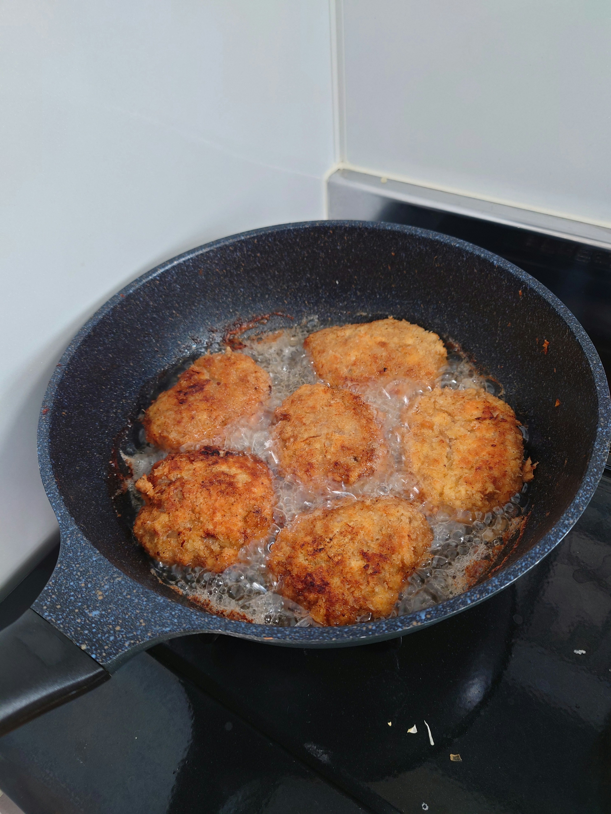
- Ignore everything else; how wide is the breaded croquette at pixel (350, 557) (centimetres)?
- 7.3 cm
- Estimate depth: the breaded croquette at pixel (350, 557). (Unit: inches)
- 12.5 in
